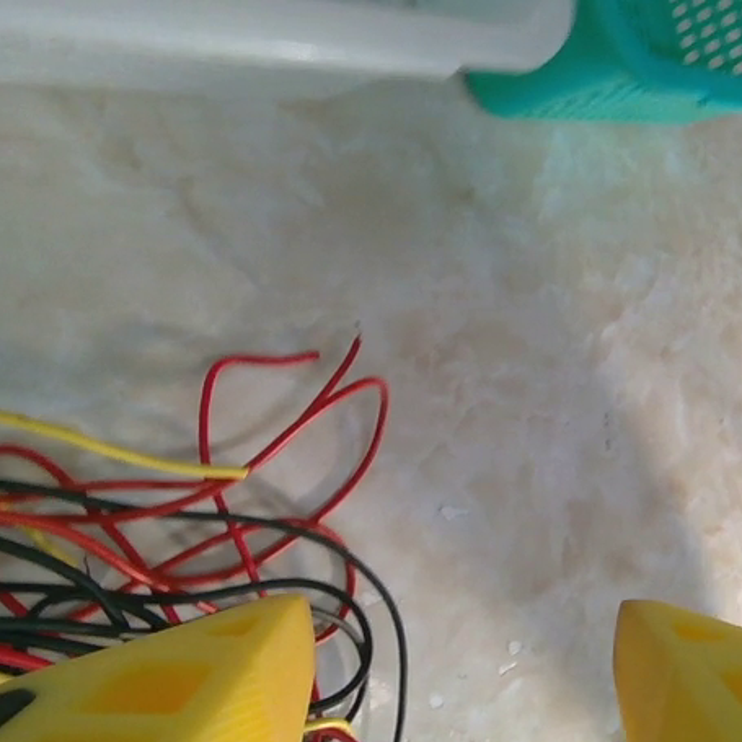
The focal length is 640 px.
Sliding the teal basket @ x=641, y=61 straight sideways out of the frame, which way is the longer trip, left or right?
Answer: Left.
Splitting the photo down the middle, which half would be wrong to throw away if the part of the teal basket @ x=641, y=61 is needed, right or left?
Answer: Right.
